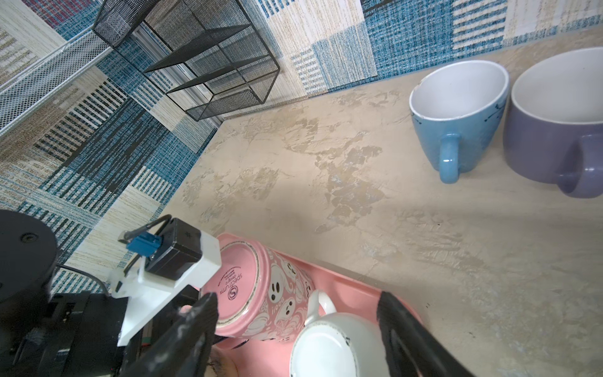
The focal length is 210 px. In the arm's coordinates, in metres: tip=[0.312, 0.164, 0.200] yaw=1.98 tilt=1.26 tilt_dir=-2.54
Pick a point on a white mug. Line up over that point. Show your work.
White mug: pixel (338, 346)
Where the gripper would land: (356, 337)
Gap right in the picture ≈ -0.013 m
Gap up in the picture ≈ -0.004 m
Picture right, in the arm's axes = (cos(yaw), sin(yaw)) = (cos(1.98), sin(1.98)) = (-0.398, 0.917)
Picture up, in the arm's axes = (-sin(yaw), cos(yaw)) = (-0.917, -0.398)
Move = gap right × picture right + gap up × picture up = -0.013 × (-0.398, 0.917) + (-0.004) × (-0.917, -0.398) = (0.009, -0.010) m
New position = tip + move = (0.312, 0.164) + (0.009, -0.010) = (0.321, 0.154) m
Distance to move = √(0.009² + (-0.010)²) = 0.013 m
Lined up before moving (within 0.02 m)? 0.013 < 0.02, so yes
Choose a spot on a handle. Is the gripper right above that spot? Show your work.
Handle: pixel (451, 139)
Where the gripper would land: (356, 337)
Gap right in the picture ≈ 0.121 m
Gap up in the picture ≈ 0.144 m
Picture right, in the arm's axes = (cos(yaw), sin(yaw)) = (cos(1.98), sin(1.98)) = (-0.398, 0.917)
Picture up, in the arm's axes = (-sin(yaw), cos(yaw)) = (-0.917, -0.398)
Move = gap right × picture right + gap up × picture up = 0.121 × (-0.398, 0.917) + 0.144 × (-0.917, -0.398) = (-0.180, 0.054) m
New position = tip + move = (0.312, 0.164) + (-0.180, 0.054) = (0.132, 0.218) m
Distance to move = √((-0.180)² + 0.054²) = 0.188 m
Lined up (within 0.02 m)? 0.188 ≥ 0.02, so no
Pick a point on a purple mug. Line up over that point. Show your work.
Purple mug: pixel (539, 140)
Where the gripper would land: (356, 337)
Gap right in the picture ≈ 0.184 m
Gap up in the picture ≈ 0.128 m
Picture right, in the arm's axes = (cos(yaw), sin(yaw)) = (cos(1.98), sin(1.98)) = (-0.398, 0.917)
Picture up, in the arm's axes = (-sin(yaw), cos(yaw)) = (-0.917, -0.398)
Move = gap right × picture right + gap up × picture up = 0.184 × (-0.398, 0.917) + 0.128 × (-0.917, -0.398) = (-0.191, 0.118) m
New position = tip + move = (0.312, 0.164) + (-0.191, 0.118) = (0.121, 0.282) m
Distance to move = √((-0.191)² + 0.118²) = 0.225 m
Lined up before moving (within 0.02 m)? 0.225 ≥ 0.02, so no
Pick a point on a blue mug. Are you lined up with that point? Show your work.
Blue mug: pixel (457, 101)
Where the gripper would land: (356, 337)
Gap right in the picture ≈ 0.157 m
Gap up in the picture ≈ 0.211 m
Picture right, in the arm's axes = (cos(yaw), sin(yaw)) = (cos(1.98), sin(1.98)) = (-0.398, 0.917)
Picture up, in the arm's axes = (-sin(yaw), cos(yaw)) = (-0.917, -0.398)
Move = gap right × picture right + gap up × picture up = 0.157 × (-0.398, 0.917) + 0.211 × (-0.917, -0.398) = (-0.256, 0.060) m
New position = tip + move = (0.312, 0.164) + (-0.256, 0.060) = (0.056, 0.224) m
Distance to move = √((-0.256)² + 0.060²) = 0.263 m
Lined up (within 0.02 m)? 0.263 ≥ 0.02, so no
